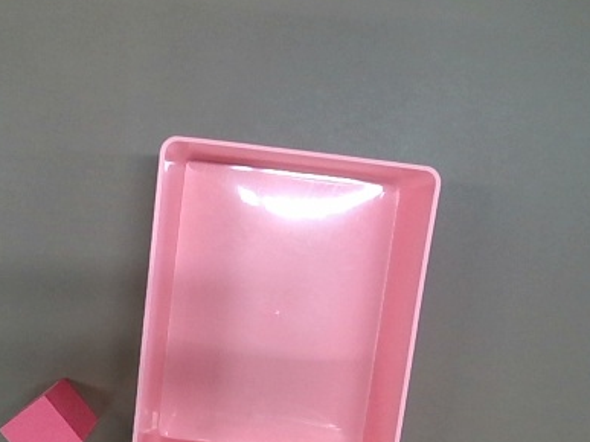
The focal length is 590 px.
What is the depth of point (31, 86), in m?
0.59
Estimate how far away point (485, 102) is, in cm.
57.9
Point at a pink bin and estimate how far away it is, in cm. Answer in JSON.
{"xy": [279, 323], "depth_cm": 61.3}
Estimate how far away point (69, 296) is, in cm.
61.7
